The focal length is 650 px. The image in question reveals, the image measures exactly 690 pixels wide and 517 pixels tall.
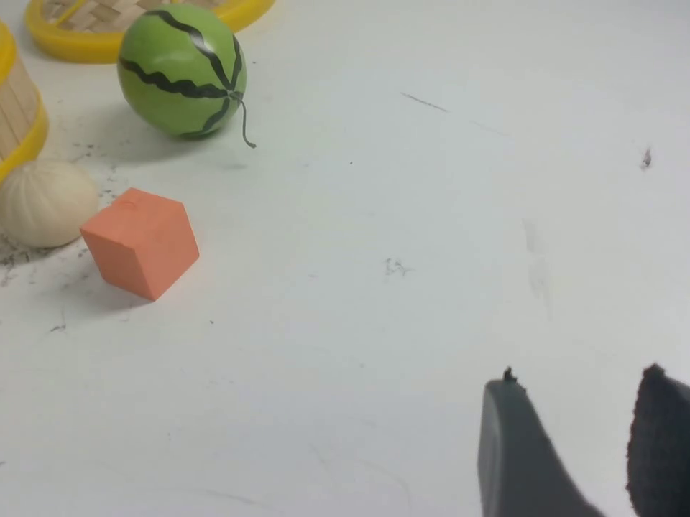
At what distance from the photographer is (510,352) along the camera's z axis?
0.260 metres

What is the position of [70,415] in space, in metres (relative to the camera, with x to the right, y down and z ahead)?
(-0.113, 0.065, 0.265)

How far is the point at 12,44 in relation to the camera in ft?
1.340

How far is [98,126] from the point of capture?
43.7cm

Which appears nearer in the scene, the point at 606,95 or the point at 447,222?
the point at 447,222

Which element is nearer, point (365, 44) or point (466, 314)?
point (466, 314)

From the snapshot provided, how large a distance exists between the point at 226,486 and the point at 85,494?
5.4cm

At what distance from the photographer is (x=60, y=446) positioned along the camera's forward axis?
0.836 ft

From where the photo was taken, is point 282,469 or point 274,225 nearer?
point 282,469

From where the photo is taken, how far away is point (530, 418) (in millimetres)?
97

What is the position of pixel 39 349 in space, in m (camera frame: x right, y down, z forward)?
(-0.140, 0.042, 0.295)

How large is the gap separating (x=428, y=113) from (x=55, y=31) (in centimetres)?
31.7

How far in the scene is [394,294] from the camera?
291 millimetres

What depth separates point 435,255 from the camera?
0.304 m

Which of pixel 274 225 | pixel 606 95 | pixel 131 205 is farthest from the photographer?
pixel 606 95

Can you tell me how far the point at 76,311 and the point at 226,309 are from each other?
7.5 cm

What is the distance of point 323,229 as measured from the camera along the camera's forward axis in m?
0.329

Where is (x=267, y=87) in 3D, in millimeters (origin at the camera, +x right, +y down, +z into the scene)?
(-53, -116, 445)

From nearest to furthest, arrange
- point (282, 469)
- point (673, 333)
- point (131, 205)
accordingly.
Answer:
1. point (282, 469)
2. point (673, 333)
3. point (131, 205)

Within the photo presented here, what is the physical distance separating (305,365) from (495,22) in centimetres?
31.4

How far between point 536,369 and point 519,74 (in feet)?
0.745

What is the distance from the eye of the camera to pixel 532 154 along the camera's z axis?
350 mm

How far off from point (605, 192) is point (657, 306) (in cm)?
7.4
